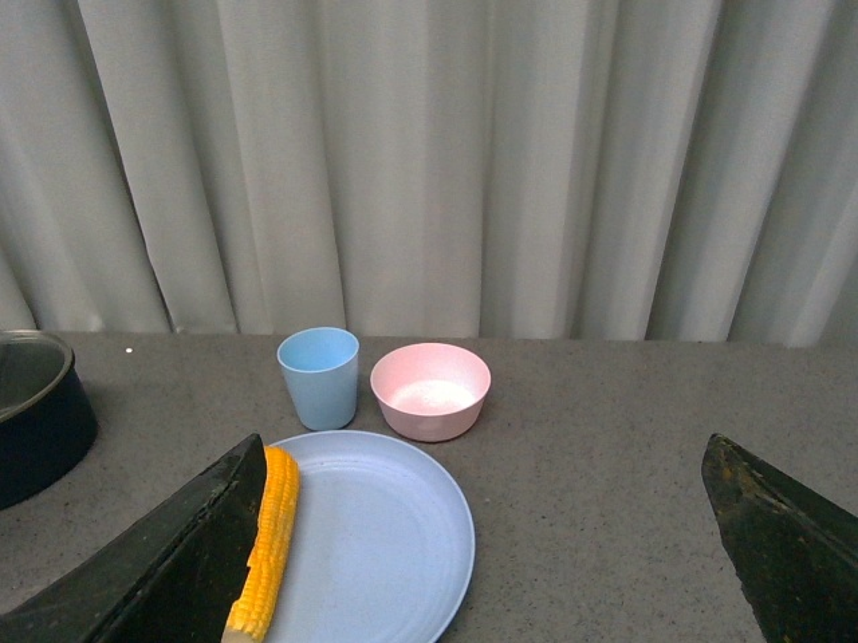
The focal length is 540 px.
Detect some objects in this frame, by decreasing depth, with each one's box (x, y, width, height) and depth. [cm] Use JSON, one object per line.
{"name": "pink bowl", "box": [370, 343, 121, 99], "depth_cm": 58.3}
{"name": "blue cup", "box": [278, 327, 81, 103], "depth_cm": 55.6}
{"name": "black pot", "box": [0, 331, 97, 178], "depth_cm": 47.1}
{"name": "light blue plate", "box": [265, 430, 210, 213], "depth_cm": 41.0}
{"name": "yellow corn cob", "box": [223, 446, 77, 197], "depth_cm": 33.0}

